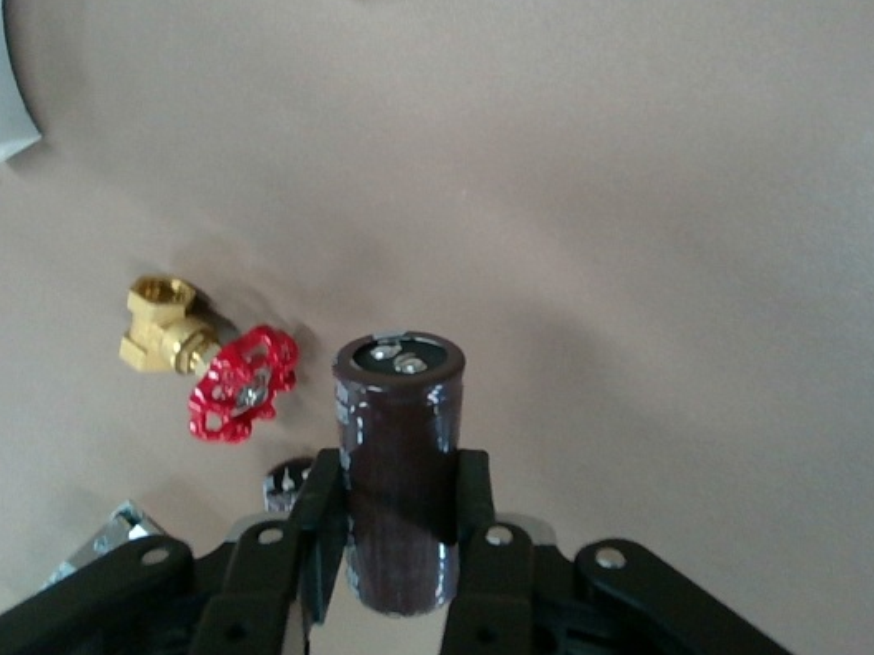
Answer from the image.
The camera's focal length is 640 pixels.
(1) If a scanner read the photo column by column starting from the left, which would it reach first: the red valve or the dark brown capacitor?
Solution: The red valve.
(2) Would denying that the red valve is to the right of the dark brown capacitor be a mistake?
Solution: No.
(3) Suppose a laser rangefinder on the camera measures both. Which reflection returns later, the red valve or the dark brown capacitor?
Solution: The red valve.
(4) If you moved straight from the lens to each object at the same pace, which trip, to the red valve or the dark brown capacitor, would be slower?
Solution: The red valve.
